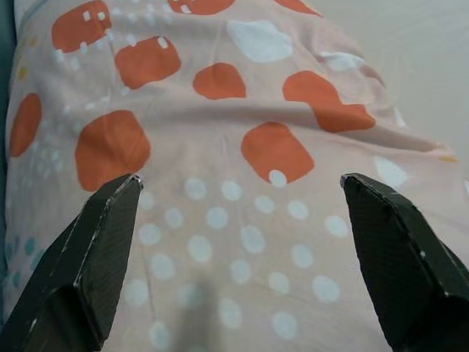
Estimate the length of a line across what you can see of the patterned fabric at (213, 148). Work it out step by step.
True size ≈ 36.7 cm
Opposite edges: (8, 148), (448, 148)
Apparent size = 448 − 8 = 440 px
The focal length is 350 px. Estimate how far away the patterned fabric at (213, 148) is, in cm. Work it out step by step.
Depth = focal length × true size ÷ apparent size = 350 × 36.7 ÷ 440 = 29.2 cm
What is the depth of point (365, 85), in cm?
28.1
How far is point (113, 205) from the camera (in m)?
0.09
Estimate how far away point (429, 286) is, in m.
0.07
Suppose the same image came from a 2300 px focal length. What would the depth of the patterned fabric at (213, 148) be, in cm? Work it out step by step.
Depth = focal length × true size ÷ apparent size = 2300 × 36.7 ÷ 440 = 191.8 cm
